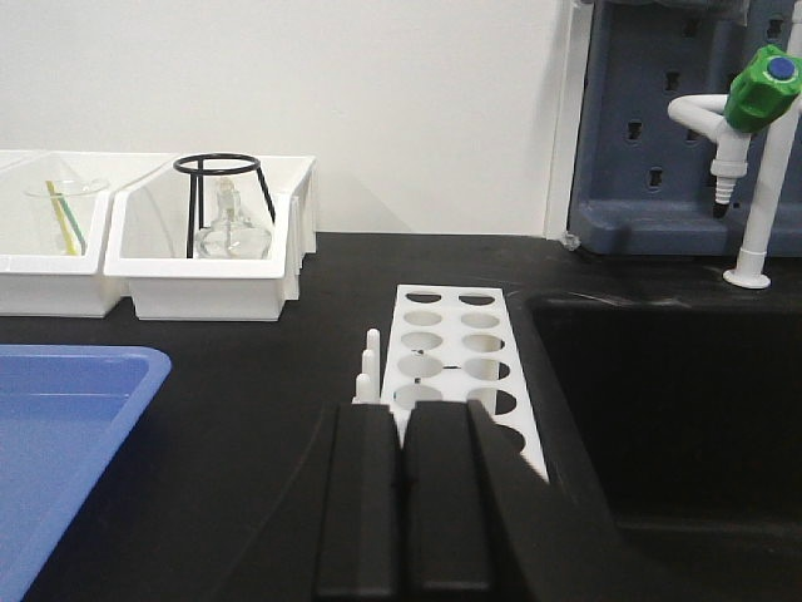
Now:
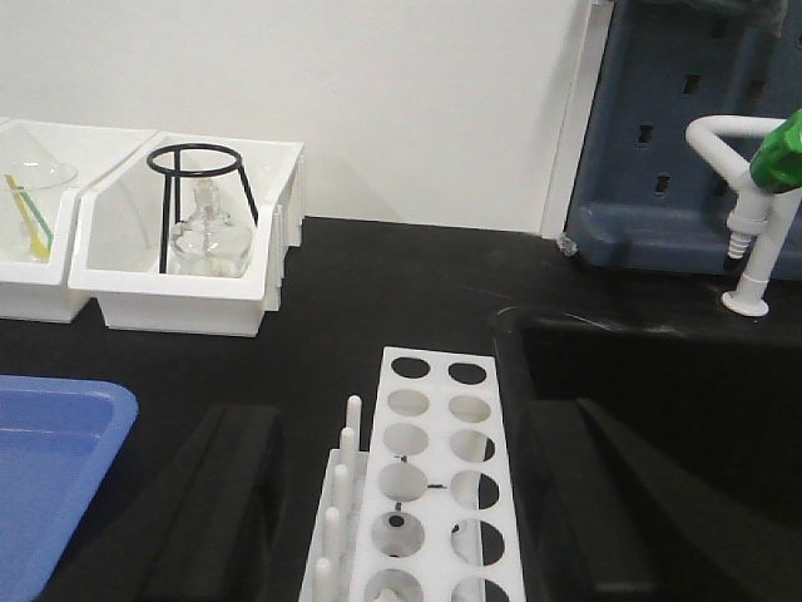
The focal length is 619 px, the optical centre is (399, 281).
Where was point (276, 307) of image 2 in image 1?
[296, 296]
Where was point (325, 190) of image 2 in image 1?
[337, 206]
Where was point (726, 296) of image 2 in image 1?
[727, 273]
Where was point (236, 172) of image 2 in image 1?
[254, 172]
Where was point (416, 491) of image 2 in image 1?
[433, 372]
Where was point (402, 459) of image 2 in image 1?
[419, 352]
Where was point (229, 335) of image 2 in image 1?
[253, 320]
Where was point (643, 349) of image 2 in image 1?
[651, 322]
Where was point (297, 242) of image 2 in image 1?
[313, 248]
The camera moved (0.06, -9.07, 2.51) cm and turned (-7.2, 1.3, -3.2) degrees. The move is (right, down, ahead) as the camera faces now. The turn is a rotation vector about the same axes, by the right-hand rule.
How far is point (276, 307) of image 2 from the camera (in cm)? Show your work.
Match in image 1: (296, 296)
Lens distortion: small
With the camera's turn undone = (296, 296) rotated by (7.2, -1.3, 3.2) degrees = (282, 212)
Shift in y = 212 - 307 = -95 px
Pixels from centre = 212 - 281 = -69 px
Depth = (focal length * move down - pixels from centre * move ahead) / shift = (619 * (-9.07) - (-69) * 2.51) / (-95) = (-5614.33 - (-173.19)) / (-95) = -5441.14 / (-95) = 57.3 cm
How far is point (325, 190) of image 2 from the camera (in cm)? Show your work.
Match in image 1: (337, 206)
Lens distortion: small
With the camera's turn undone = (337, 206) rotated by (7.2, -1.3, 3.2) degrees = (328, 121)
Shift in y = 121 - 190 = -69 px
Pixels from centre = 121 - 281 = -160 px
Depth = (focal length * move down - pixels from centre * move ahead) / shift = (619 * (-9.07) - (-160) * 2.51) / (-69) = (-5614.33 - (-401.6)) / (-69) = -5212.73 / (-69) = 75.5 cm
